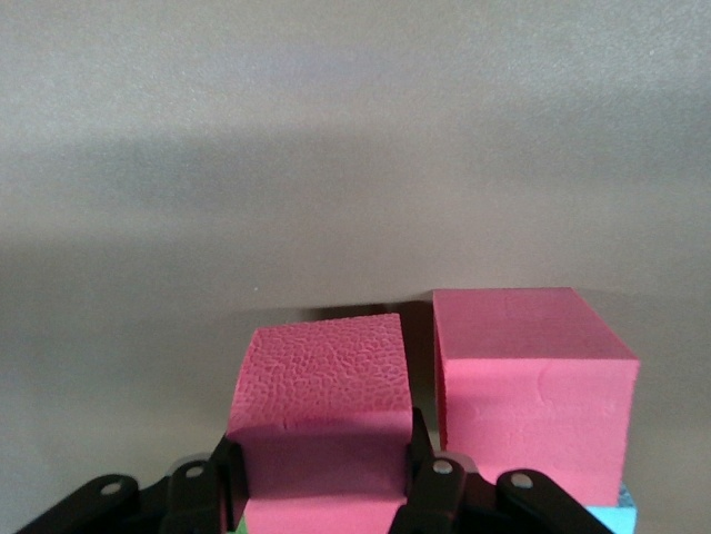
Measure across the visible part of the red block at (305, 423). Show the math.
Real size ≈ 5.7 cm
Endpoints: (228, 423), (411, 423)
Apparent size = 411 − 228 = 183 px
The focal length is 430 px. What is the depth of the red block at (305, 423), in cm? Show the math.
Distance from the camera = focal length × real size / apparent size = 430 × 5.7 / 183 = 13.4 cm
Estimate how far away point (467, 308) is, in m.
0.17
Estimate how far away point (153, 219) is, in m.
0.20
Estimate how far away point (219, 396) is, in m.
0.23
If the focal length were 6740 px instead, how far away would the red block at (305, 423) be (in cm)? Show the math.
Distance from the camera = focal length × real size / apparent size = 6740 × 5.7 / 183 = 209.9 cm
